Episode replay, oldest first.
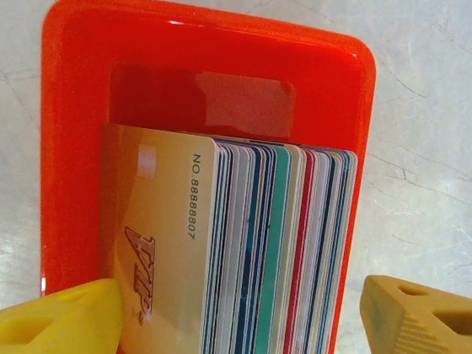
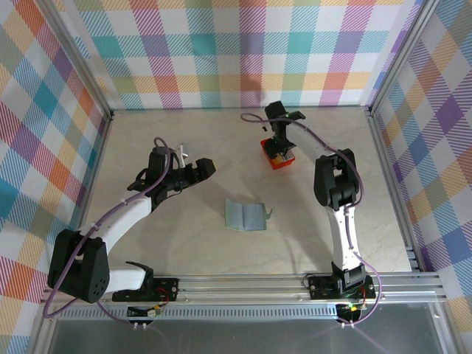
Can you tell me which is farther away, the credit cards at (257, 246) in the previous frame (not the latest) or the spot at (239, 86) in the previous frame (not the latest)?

the spot at (239, 86) in the previous frame (not the latest)

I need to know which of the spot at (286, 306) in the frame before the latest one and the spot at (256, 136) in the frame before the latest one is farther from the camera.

the spot at (256, 136) in the frame before the latest one

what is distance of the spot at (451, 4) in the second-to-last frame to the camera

about 146 millimeters

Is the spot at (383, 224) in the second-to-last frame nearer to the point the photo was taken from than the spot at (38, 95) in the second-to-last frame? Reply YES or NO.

NO

